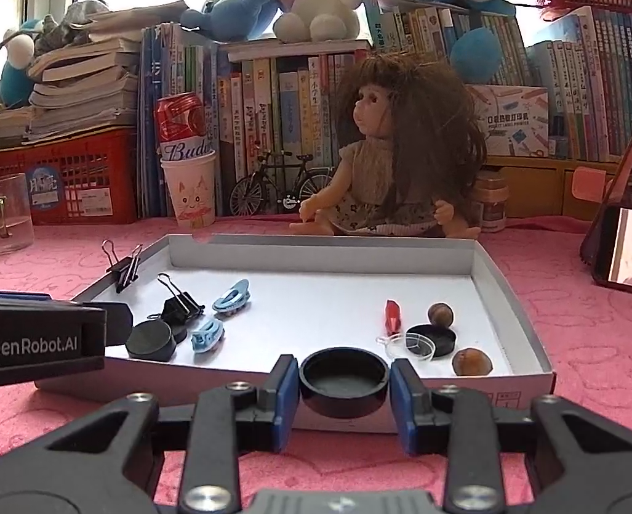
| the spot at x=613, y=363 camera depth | 253 millimetres |
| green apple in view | no |
